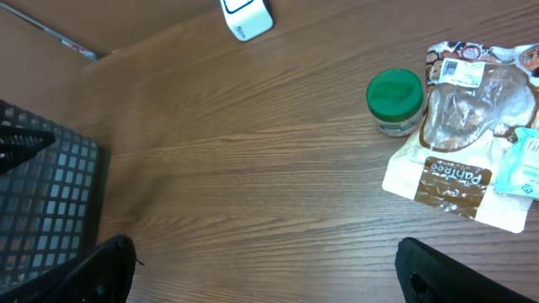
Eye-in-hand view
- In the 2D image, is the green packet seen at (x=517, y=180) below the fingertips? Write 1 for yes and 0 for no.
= 0
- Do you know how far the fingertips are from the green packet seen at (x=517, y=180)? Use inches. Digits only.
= 13.3
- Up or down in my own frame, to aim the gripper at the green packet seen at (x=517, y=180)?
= down
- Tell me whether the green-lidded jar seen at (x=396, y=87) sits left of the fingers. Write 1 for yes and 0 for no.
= 0
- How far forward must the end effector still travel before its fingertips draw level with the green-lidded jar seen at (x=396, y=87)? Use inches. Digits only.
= 10.6
